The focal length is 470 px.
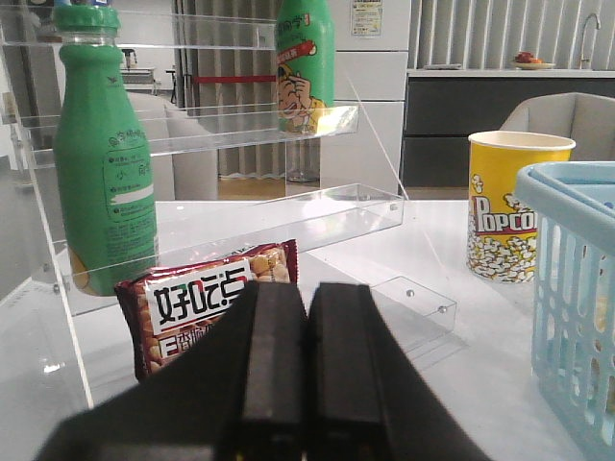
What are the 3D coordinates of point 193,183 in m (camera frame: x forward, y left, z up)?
(1.700, 0.414, 0.091)

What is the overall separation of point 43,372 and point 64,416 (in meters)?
0.073

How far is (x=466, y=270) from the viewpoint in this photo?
25.15 inches

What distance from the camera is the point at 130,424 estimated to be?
0.060 m

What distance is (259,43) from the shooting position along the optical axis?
0.567 metres

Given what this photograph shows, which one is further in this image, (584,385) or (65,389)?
(65,389)

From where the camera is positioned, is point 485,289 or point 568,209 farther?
point 485,289

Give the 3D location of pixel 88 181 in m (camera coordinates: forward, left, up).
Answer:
(0.330, 0.153, 0.019)

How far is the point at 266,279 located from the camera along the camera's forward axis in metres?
0.378

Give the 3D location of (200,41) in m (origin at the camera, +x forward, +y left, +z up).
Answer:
(0.517, 0.118, 0.183)

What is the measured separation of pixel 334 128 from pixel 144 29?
8.61 inches

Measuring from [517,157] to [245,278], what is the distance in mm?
356

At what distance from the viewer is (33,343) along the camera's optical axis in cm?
47.3

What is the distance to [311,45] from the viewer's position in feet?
1.612

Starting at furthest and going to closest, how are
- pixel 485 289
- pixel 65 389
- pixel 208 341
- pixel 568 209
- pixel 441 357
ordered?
pixel 485 289
pixel 441 357
pixel 65 389
pixel 568 209
pixel 208 341

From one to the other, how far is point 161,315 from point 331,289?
9.80 inches

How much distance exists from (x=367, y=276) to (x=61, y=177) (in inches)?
15.66

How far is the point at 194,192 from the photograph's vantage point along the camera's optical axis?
5.611 feet

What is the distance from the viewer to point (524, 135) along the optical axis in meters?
0.626

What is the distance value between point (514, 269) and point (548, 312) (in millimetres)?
222

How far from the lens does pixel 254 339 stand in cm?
8.7

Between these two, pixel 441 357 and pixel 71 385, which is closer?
pixel 71 385

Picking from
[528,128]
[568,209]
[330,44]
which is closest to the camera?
[568,209]
